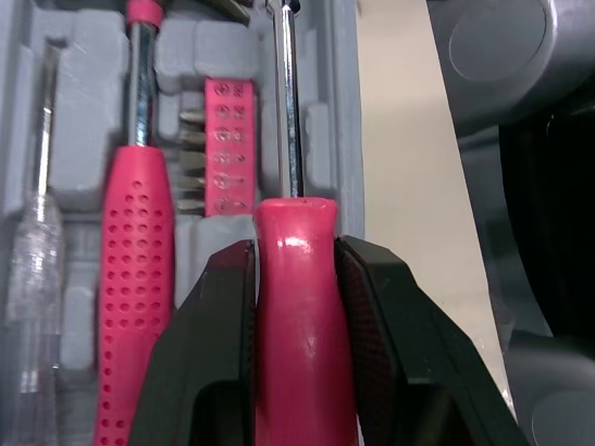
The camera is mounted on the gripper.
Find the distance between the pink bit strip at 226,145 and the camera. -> Approximately 13.6 centimeters.
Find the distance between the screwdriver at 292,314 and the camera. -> Approximately 8.3 centimeters.
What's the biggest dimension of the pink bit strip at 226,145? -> Approximately 4.6 centimeters.
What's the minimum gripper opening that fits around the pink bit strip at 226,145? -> Approximately 1.7 centimeters.
